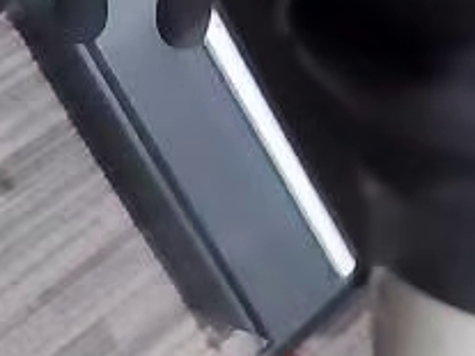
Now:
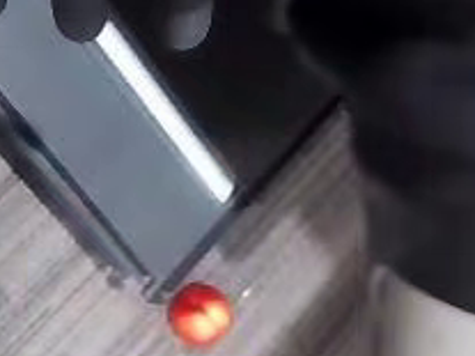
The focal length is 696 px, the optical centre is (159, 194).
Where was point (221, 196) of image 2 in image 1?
[343, 268]
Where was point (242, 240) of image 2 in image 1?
[336, 318]
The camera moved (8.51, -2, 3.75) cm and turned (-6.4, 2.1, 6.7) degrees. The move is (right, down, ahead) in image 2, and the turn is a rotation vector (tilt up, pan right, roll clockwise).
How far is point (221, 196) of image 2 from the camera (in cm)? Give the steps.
Same point in image 1: (343, 268)
Lens distortion: small
Without the rotation = (343, 268) rotated by (6.4, -2.1, -6.7) degrees = (318, 170)
Shift in x = 318 − 221 = 97 px
Pixels from centre = 318 − 159 = 159 px
Depth = (focal length × move right − pixels from centre × move ahead) / shift = (696 × 8.51 − 159 × 3.75) / 97 = (5922.96 − 596.25) / 97 = 5326.71 / 97 = 54.9 cm
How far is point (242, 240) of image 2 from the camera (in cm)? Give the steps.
Same point in image 1: (336, 318)
Lens distortion: small
Without the rotation = (336, 318) rotated by (6.4, -2.1, -6.7) degrees = (316, 219)
Shift in x = 316 − 242 = 74 px
Pixels from centre = 316 − 159 = 157 px
Depth = (focal length × move right − pixels from centre × move ahead) / shift = (696 × 8.51 − 157 × 3.75) / 74 = (5922.96 − 588.75) / 74 = 5334.21 / 74 = 72.1 cm
